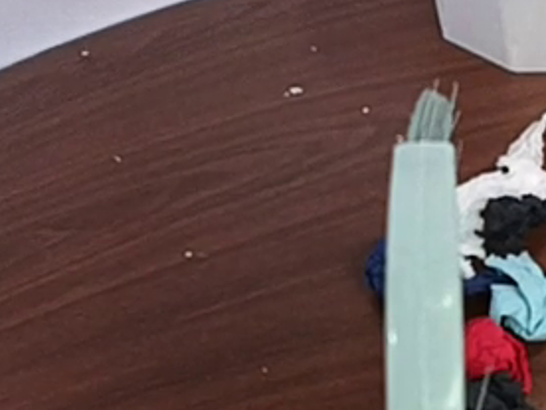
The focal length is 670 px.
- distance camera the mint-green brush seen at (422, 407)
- 7.7 cm
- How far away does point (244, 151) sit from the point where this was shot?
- 42.2 cm
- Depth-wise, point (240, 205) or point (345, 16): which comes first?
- point (240, 205)
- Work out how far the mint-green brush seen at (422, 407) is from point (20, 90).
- 54.6 cm
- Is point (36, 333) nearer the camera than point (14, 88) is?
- yes
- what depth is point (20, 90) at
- 55.2 cm
